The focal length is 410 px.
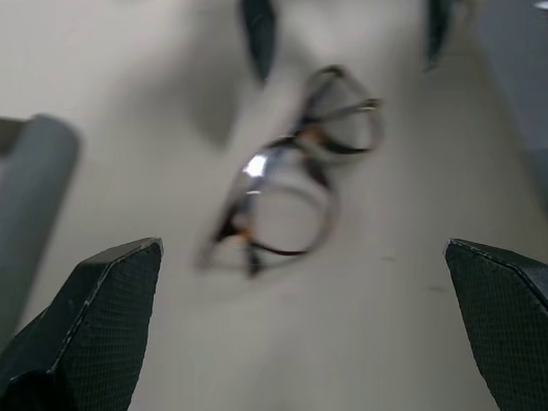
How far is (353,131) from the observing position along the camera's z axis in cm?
22.2

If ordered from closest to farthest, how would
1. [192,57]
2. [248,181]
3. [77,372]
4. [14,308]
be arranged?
[77,372], [14,308], [248,181], [192,57]

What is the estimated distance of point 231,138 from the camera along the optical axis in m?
0.22

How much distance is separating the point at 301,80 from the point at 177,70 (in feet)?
0.26

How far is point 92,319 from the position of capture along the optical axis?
6.4 cm

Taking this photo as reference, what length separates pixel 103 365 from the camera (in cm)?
6.6

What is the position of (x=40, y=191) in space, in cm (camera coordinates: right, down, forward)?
(-10.6, -0.6, 18.4)

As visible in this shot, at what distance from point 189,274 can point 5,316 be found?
2.82 inches

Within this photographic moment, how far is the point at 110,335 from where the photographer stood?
0.07 meters

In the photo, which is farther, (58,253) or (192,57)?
(192,57)

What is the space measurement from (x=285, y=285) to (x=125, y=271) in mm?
100

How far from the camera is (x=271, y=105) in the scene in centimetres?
23.6

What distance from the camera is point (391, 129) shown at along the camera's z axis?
223 mm

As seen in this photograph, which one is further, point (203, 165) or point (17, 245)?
point (203, 165)

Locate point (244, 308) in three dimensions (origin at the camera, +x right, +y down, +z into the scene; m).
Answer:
(-0.012, 0.041, 0.164)

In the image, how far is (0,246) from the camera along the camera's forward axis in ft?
0.51

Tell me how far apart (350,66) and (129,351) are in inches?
8.79

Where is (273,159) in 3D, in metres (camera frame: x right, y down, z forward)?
(0.000, -0.024, 0.211)

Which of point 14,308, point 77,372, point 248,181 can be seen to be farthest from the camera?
point 248,181

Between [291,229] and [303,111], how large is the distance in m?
0.08

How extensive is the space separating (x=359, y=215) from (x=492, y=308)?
11.1cm

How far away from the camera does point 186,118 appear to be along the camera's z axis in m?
0.23
